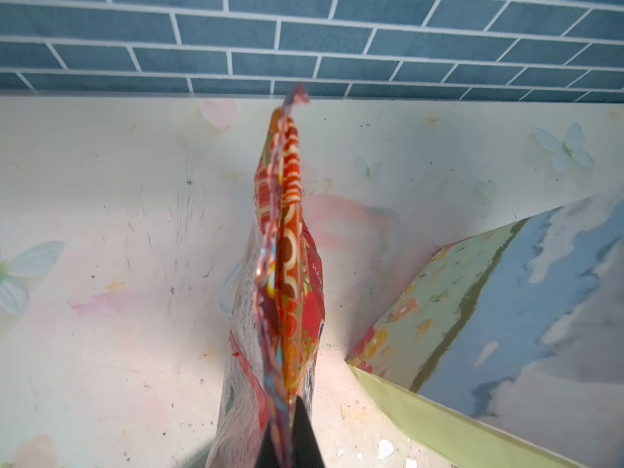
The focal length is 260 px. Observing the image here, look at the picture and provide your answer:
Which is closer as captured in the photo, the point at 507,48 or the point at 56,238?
the point at 56,238

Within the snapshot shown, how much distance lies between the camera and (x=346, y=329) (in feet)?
1.081

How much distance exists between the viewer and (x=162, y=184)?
0.327m

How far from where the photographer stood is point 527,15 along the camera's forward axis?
1.234 feet

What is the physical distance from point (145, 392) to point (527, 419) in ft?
1.056

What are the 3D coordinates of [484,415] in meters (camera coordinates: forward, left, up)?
(0.137, -0.087, -0.087)

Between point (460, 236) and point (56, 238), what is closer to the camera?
point (56, 238)

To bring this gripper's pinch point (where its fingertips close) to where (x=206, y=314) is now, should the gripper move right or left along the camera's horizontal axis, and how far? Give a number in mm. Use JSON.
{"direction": "left", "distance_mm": 118}

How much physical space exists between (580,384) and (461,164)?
14.79 inches

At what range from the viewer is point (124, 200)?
311 mm

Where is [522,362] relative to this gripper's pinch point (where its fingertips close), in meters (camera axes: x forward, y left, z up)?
(0.058, -0.122, -0.009)

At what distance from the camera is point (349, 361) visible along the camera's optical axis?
313 mm

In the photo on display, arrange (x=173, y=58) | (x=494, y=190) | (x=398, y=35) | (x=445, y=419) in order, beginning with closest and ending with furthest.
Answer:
(x=445, y=419), (x=173, y=58), (x=398, y=35), (x=494, y=190)

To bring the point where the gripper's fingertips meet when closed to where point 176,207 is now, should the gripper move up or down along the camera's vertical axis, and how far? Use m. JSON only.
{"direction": "up", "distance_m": 0.087}

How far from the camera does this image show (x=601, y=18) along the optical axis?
0.399 meters

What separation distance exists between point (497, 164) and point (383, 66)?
0.235 meters

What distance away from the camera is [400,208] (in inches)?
15.57

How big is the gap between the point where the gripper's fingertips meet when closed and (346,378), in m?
0.252

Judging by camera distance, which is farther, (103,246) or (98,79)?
(98,79)

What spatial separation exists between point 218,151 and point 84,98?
0.190 meters

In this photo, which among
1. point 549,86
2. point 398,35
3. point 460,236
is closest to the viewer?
point 398,35

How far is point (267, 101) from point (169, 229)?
22.5cm

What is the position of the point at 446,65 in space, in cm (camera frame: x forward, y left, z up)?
(42.8, -19.7, 23.3)

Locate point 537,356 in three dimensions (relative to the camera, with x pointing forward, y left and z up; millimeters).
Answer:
(147, -118, -61)

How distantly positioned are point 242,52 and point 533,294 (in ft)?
1.284

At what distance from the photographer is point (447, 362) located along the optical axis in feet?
0.610

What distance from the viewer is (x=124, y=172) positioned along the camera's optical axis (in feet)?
1.050
